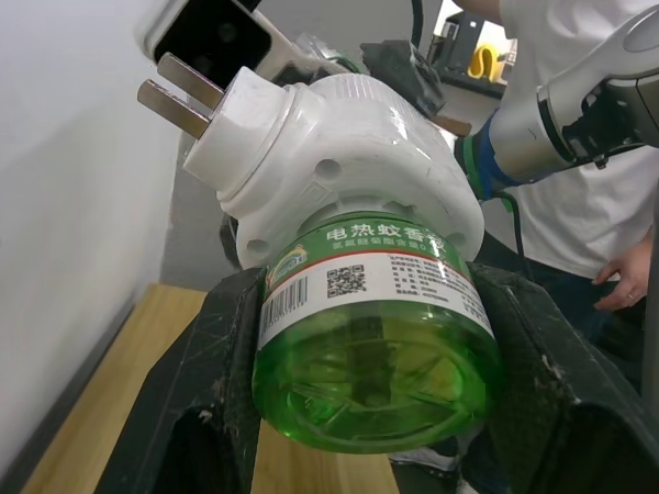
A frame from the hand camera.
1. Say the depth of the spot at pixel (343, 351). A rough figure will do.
7cm
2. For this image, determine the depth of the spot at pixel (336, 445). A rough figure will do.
8cm
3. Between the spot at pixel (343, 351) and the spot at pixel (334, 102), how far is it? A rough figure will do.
6cm
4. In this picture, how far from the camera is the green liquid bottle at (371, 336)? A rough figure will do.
7cm
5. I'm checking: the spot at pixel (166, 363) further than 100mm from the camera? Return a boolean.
false
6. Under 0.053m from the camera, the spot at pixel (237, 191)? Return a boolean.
false
